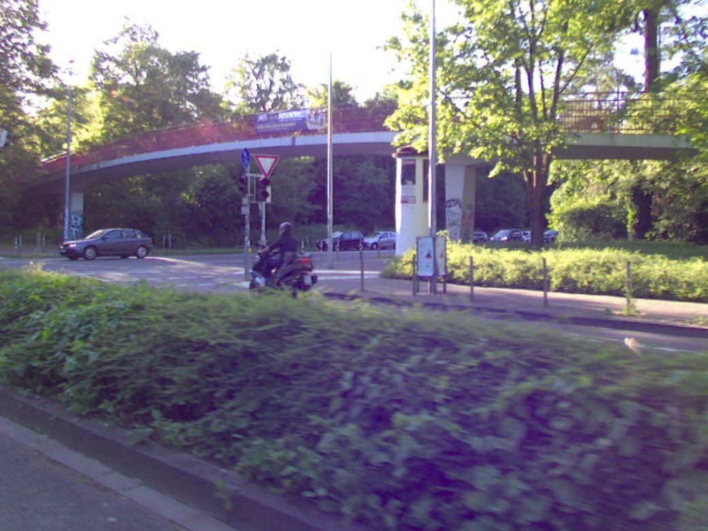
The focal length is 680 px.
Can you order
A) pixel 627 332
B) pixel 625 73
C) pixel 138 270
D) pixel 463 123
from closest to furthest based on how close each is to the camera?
pixel 627 332, pixel 463 123, pixel 138 270, pixel 625 73

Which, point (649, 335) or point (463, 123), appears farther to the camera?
point (463, 123)

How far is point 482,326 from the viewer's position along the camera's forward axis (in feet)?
37.8

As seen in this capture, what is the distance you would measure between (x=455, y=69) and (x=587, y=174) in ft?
62.2

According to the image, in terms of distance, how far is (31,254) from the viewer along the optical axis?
42.7 meters

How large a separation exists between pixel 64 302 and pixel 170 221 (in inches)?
1639

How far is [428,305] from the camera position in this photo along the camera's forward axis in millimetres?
14014

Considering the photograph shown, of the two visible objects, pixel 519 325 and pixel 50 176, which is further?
pixel 50 176

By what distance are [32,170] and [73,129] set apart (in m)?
5.48

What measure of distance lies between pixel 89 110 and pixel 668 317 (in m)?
45.1

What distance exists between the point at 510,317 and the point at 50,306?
8.37 meters

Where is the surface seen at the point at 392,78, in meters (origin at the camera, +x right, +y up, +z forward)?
(1.11, 5.20, 19.04)

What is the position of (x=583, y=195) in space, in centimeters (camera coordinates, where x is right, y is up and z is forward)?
(1323, 393, 3898)

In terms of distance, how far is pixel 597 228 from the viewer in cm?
3392

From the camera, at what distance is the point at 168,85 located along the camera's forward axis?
58441 mm

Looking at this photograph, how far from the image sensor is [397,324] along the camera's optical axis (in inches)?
473

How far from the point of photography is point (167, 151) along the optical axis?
38974 millimetres

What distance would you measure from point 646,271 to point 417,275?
6.03 meters

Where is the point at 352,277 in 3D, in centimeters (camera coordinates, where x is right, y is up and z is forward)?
(-4, -35, 2302)

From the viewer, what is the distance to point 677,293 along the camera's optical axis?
1379 cm

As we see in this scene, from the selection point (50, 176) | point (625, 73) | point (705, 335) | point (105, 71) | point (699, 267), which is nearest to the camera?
point (705, 335)

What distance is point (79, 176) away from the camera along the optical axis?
46.3 metres

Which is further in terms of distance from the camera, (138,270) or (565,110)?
(138,270)
